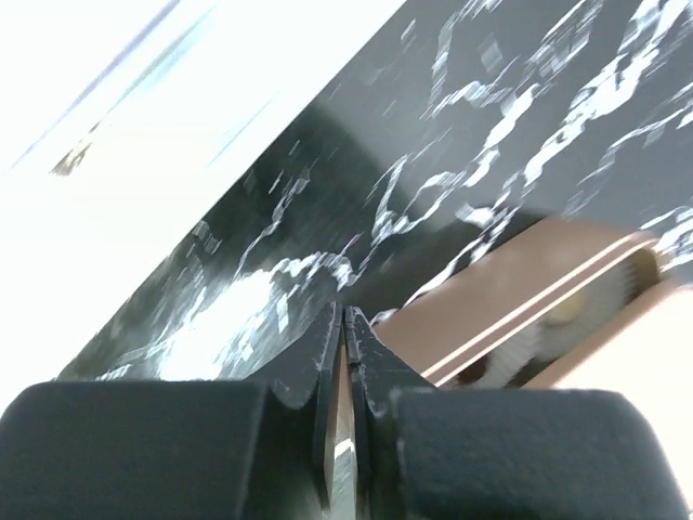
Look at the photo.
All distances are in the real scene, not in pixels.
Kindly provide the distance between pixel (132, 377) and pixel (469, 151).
roughly 198 mm
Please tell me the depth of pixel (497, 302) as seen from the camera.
roughly 204 mm
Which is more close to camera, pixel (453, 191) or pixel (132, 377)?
pixel (132, 377)
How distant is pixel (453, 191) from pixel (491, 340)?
roughly 82 mm
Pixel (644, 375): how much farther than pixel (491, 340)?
roughly 34 mm
